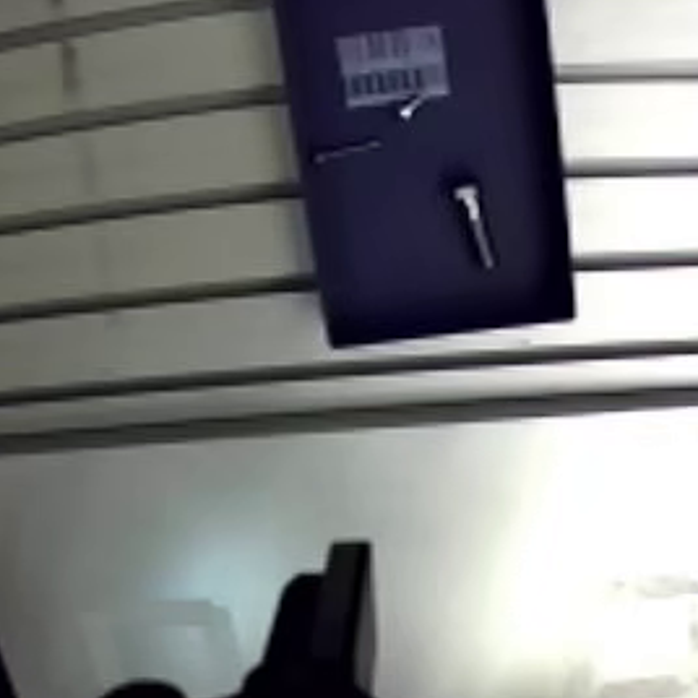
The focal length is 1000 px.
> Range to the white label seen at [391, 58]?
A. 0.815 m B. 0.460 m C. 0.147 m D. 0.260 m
B
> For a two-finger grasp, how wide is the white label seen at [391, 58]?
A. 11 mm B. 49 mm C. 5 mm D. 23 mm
B
